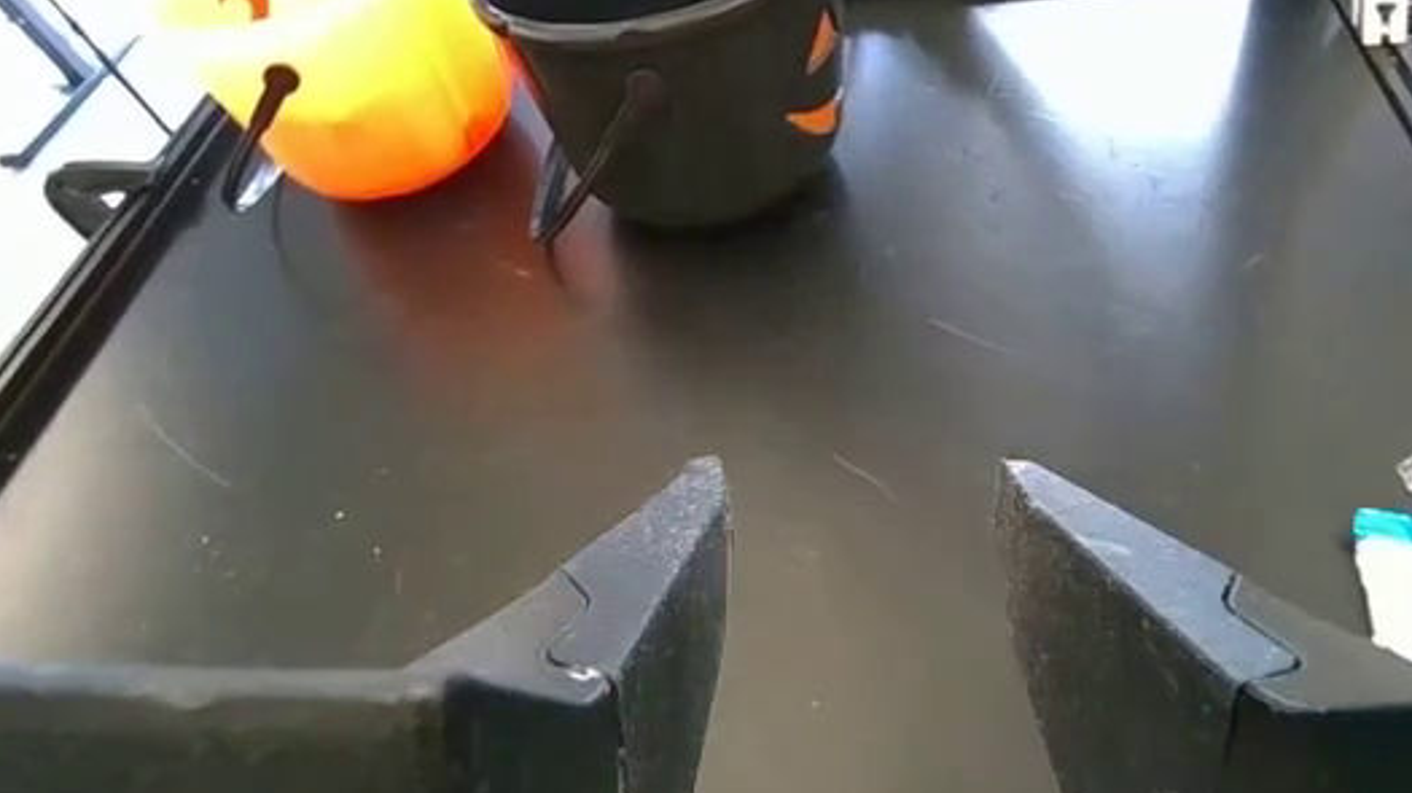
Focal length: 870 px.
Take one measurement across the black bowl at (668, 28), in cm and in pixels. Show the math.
Real size ≈ 14.0 cm
Edge pixels: (514, 50), (839, 39)
Size in pixels = √((839 - 514)² + (50 - 39)²) = 325 px
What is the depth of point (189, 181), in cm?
57.8
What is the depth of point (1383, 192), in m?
0.393
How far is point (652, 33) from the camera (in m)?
0.335
